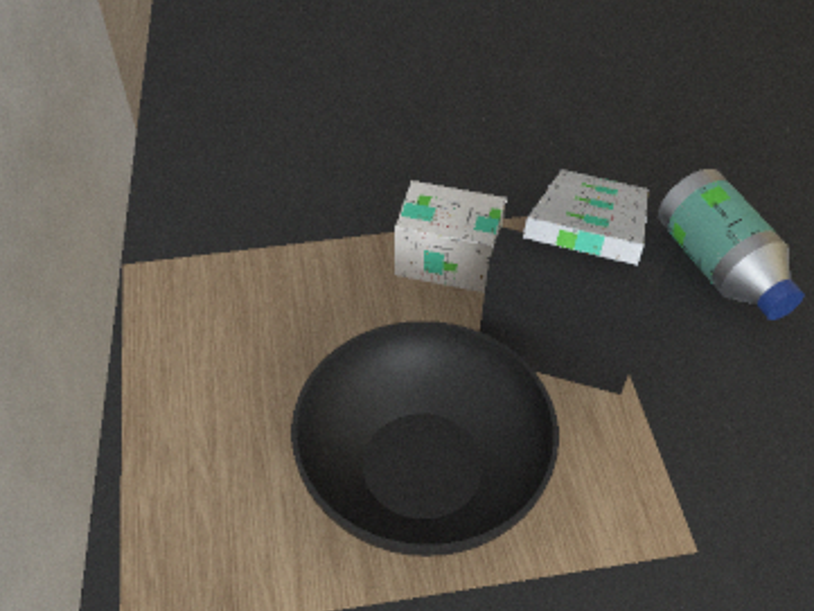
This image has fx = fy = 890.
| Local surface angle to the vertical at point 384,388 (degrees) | 52 |
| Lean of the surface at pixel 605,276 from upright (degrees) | 89 |
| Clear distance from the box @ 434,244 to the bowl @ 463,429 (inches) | 3.1 |
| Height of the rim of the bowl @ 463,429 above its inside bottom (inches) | 2.0 |
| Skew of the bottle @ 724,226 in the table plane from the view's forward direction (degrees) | 25 |
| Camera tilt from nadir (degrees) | 39 |
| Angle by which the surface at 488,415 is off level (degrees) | 36 |
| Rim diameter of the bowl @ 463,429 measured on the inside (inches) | 6.5 |
